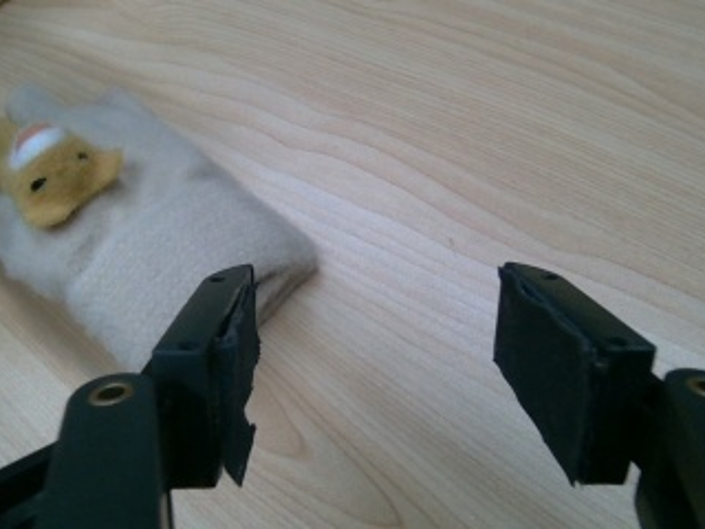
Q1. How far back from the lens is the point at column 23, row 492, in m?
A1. approx. 0.060 m

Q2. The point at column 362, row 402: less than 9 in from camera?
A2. yes

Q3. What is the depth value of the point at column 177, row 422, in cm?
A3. approx. 6.9 cm

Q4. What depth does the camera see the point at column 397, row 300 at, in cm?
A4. approx. 19.5 cm

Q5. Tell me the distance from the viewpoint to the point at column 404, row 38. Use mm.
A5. approx. 273 mm

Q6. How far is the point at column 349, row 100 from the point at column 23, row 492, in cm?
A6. approx. 22.8 cm

